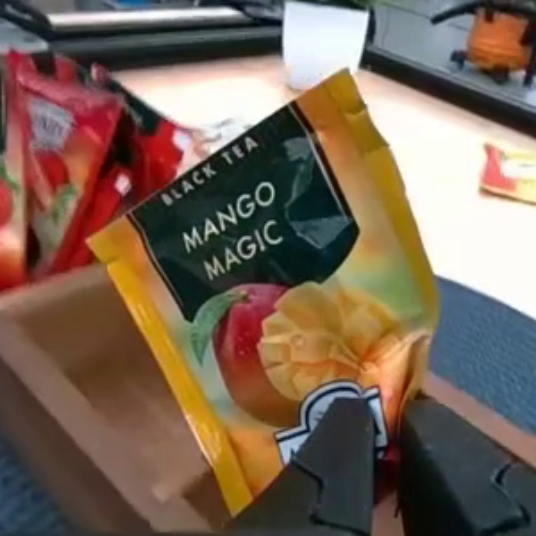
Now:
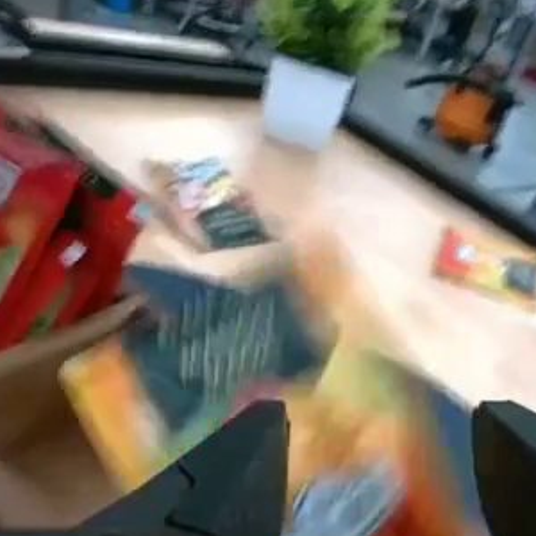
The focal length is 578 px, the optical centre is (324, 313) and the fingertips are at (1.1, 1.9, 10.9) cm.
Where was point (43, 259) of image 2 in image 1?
[97, 192]
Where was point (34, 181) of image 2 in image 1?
[83, 122]
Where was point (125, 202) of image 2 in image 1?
[166, 134]
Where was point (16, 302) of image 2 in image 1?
[79, 232]
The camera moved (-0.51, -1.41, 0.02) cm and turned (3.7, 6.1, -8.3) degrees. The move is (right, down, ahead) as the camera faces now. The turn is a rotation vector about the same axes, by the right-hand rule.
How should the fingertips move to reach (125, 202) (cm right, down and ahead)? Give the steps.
In image 1: (166, 134)
Lens distortion: small
With the camera's turn undone = (166, 134) rotated by (-3.7, -6.1, 8.3) degrees = (127, 143)
Parallax in y = 143 - 202 = -59 px
Pixels from centre = 143 - 313 = -170 px
Depth = (focal length · move down - pixels from centre · move ahead) / parallax = (578 · (-1.41) - (-170) · 0.02) / (-59) = (-814.98 - (-3.4)) / (-59) = -811.58 / (-59) = 13.8 cm
Right of the camera = (x - centre x) · depth / focal length = (125 - 324) · 13.8 / 578 = -4.8 cm
Down from the camera = (y - centre y) · depth / focal length = (202 - 313) · 13.8 / 578 = -2.7 cm
From the fingertips = (right, down, depth) - fingertips = (-4.8, -2.7, 13.8) - (1.1, 1.9, 10.9) = (-5.9, -4.6, 2.9) cm
Between the fingers? no
